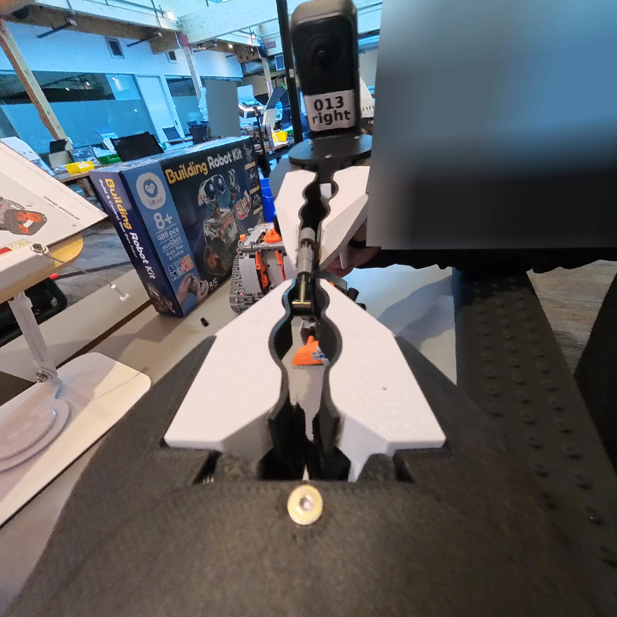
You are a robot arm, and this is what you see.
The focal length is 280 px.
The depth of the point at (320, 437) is 10 in.
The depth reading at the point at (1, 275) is 10 in.
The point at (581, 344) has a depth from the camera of 51 in.
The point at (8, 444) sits 12 in from the camera.
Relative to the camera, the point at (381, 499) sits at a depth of 2 in.
